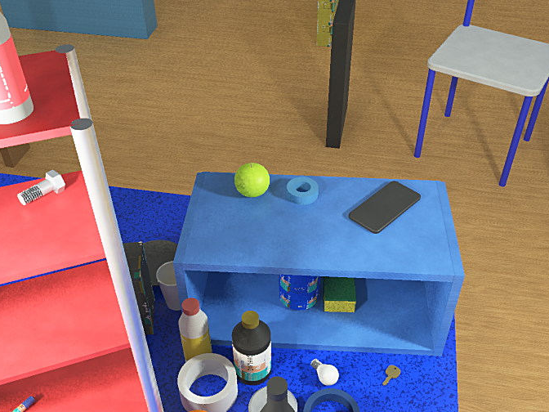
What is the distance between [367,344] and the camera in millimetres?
1180

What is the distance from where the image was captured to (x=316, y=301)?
4.098 ft

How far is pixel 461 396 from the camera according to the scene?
1814 mm

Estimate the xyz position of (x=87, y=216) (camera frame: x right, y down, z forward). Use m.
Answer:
(-0.219, 0.012, 0.731)

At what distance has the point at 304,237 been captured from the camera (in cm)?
109.9

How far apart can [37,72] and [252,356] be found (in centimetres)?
62.2

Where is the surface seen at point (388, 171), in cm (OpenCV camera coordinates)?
(48.8, -14.9, 262.3)

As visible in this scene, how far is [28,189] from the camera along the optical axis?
739 millimetres

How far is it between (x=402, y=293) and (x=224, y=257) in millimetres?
421

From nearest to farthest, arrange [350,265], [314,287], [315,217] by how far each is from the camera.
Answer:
[350,265]
[315,217]
[314,287]

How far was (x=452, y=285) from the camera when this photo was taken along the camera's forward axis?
3.421ft

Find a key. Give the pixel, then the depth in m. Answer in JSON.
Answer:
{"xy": [391, 373], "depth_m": 1.145}

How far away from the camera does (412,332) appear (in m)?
1.200

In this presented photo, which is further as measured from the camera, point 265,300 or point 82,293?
point 265,300

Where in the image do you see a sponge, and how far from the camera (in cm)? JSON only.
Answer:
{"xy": [339, 294], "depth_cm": 122.2}

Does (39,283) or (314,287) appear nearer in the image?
(39,283)

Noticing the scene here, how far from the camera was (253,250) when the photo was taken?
107.6 cm

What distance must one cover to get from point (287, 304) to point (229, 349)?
14.5 centimetres

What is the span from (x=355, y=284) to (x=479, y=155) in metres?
1.635
